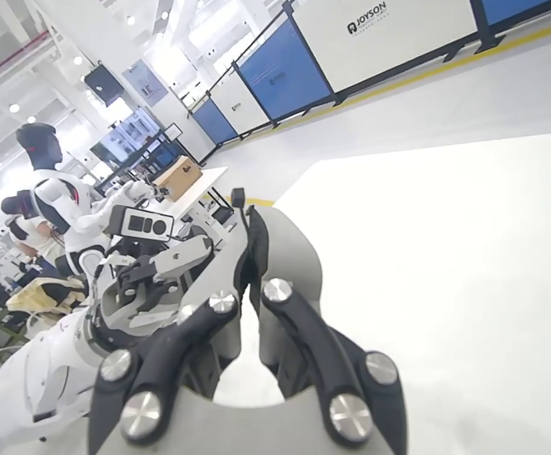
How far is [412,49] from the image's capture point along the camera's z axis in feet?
7.394

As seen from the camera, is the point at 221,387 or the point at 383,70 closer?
the point at 221,387

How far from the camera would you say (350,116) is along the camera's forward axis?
2.519 metres

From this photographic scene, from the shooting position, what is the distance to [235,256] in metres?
0.103

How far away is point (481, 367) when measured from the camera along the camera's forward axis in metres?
0.244

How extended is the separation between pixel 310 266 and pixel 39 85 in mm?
6802

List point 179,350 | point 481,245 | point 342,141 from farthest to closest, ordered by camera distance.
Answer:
point 342,141
point 481,245
point 179,350

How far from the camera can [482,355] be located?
0.249 m

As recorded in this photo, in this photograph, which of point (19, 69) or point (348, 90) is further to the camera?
point (19, 69)

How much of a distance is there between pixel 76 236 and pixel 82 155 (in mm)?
4444

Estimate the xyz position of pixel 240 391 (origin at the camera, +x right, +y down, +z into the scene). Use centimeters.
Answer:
(-4.7, 22.3, 36.1)

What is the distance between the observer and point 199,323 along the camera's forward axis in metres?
0.075

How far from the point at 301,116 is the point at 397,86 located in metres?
1.257

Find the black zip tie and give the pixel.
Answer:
[239, 196]

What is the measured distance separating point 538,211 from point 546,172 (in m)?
0.060

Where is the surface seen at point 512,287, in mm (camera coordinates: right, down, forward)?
(223, 57, 274)

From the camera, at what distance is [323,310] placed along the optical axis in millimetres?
385

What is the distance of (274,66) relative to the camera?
3109mm
